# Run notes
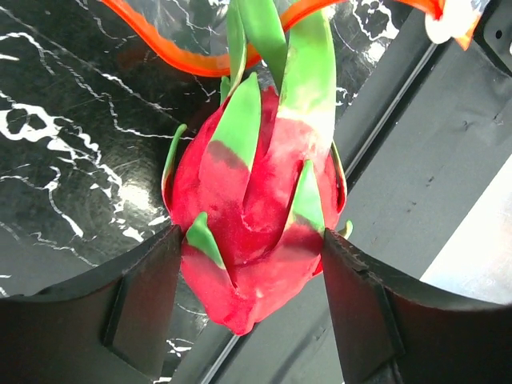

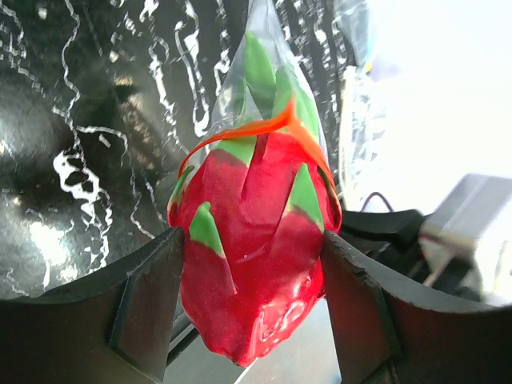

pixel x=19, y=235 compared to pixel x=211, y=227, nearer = pixel x=211, y=227
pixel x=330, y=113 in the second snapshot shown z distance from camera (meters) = 0.514
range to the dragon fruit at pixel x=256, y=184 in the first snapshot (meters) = 0.134
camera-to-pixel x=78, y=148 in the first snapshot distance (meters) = 0.200
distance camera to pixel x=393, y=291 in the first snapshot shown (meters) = 0.075
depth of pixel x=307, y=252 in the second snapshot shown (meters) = 0.141
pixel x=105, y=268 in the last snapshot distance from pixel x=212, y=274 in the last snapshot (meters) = 0.055
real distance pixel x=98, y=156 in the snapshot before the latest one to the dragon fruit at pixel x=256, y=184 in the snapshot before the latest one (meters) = 0.127
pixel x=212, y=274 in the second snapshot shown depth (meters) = 0.140
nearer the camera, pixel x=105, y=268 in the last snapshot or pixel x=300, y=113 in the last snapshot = pixel x=105, y=268 in the last snapshot
